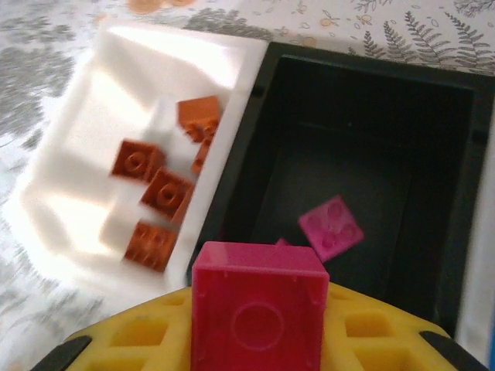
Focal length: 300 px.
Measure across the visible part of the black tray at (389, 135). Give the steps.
Physical size: about 11.8 cm
Edges: (229, 158), (473, 206)
Apparent size = sqrt((473 - 229)^2 + (206 - 158)^2) = 249 px
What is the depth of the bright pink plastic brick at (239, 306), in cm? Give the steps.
Physical size: about 2.9 cm
Edges: (193, 306), (324, 308)
Apparent size = sqrt((324 - 193)^2 + (308 - 306)^2) = 131 px
Depth = focal length * physical size / apparent size = 300 * 2.9 / 131 = 6.6 cm
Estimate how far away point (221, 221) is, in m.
0.154
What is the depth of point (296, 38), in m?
0.266
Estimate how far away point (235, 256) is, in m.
0.072
